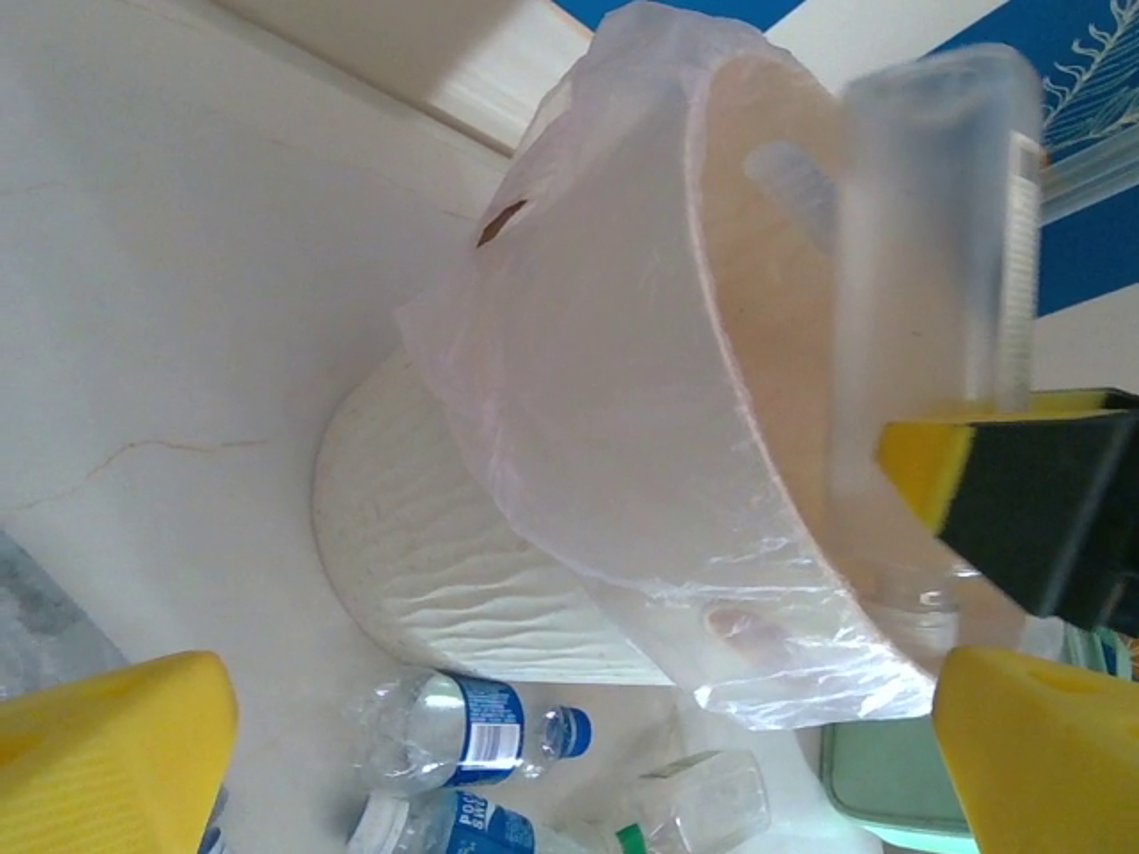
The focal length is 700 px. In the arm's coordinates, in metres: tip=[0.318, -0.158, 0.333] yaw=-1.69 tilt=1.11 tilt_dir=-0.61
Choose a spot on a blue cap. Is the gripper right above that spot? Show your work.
Blue cap: at (579, 730)
Spot straight below the gripper: (82, 745)
Offset right in the image ≈ 0.260 m
Offset up in the image ≈ 0.013 m
Image right, in the arm's axes = (cos(yaw), sin(yaw)) = (cos(-1.69), sin(-1.69)) = (-0.119, -0.993)
Image up, in the arm's axes = (-sin(yaw), cos(yaw)) = (0.993, -0.119)
Move = offset right × image right + offset up × image up = 0.260 × (-0.119, -0.993) + 0.013 × (0.993, -0.119) = (-0.018, -0.260) m
New position = tip + move = (0.318, -0.158) + (-0.018, -0.260) = (0.300, -0.418) m
Distance to move = √((-0.018)² + (-0.260)²) = 0.261 m
Lined up (within 0.02 m)? 0.261 ≥ 0.02, so no
